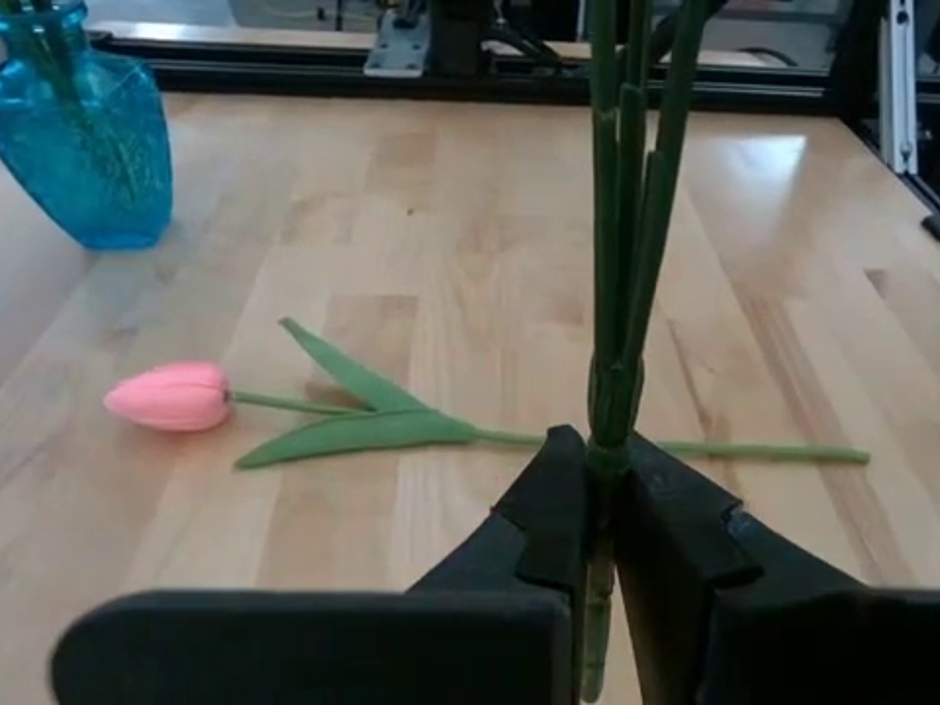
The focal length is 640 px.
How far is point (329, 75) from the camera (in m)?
0.549
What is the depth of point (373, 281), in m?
0.370
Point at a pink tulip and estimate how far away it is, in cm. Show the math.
Location: (181, 398)
Endpoints: (167, 365), (167, 431)
Span in the image = 431 - 365 = 66 px
True span: about 2.8 cm
Depth = focal length * true span / span in the image = 640 * 2.8 / 66 = 27.2 cm
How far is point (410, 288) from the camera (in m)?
0.366
